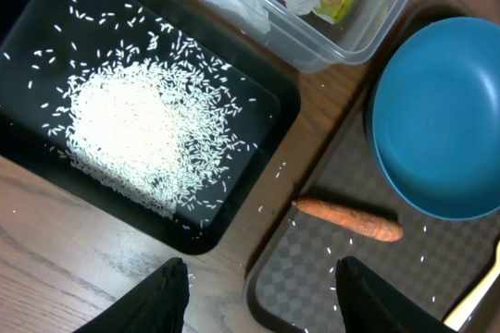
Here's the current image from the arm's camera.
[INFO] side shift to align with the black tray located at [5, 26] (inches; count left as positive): 9
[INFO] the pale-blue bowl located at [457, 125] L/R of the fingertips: right
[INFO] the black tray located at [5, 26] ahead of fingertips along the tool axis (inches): 9
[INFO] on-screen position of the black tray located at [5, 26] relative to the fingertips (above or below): above
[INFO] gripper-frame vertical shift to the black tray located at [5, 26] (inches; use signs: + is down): -3
